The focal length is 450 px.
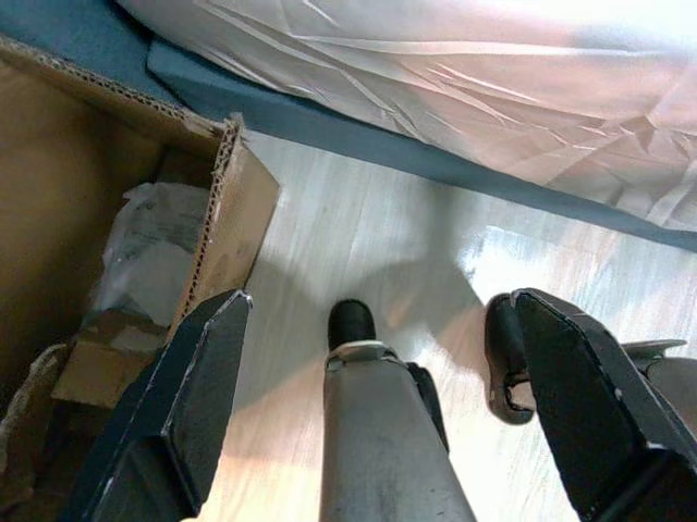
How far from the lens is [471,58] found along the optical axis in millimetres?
252

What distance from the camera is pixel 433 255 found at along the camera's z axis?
639mm

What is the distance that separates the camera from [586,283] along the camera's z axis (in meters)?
0.66

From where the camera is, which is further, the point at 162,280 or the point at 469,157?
the point at 162,280

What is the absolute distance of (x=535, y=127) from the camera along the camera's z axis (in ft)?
1.01

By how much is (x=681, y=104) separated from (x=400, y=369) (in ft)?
0.81

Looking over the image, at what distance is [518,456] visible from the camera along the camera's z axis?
0.66m

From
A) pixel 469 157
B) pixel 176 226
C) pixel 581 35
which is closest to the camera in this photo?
pixel 581 35

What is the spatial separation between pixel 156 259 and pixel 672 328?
0.74 m

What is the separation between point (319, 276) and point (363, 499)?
1.570 feet

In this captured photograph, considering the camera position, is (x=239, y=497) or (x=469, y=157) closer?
(x=469, y=157)

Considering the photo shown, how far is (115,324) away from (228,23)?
0.36 meters

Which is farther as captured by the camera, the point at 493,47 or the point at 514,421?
the point at 514,421

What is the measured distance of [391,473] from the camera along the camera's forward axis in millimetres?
174

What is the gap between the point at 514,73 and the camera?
0.25 meters

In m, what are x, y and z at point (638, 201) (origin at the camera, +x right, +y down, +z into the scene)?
(0.255, -0.052, 0.391)

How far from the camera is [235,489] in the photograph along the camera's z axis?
0.66m

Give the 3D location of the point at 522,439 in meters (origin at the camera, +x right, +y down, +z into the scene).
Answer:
(0.254, 0.269, 0.658)

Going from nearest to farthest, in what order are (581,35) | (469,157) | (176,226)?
(581,35) < (469,157) < (176,226)

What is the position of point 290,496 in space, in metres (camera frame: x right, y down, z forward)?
(-0.092, 0.355, 0.661)

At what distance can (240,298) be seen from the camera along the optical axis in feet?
0.34

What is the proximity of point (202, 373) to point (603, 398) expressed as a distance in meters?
0.07

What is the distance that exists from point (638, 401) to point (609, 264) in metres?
0.68
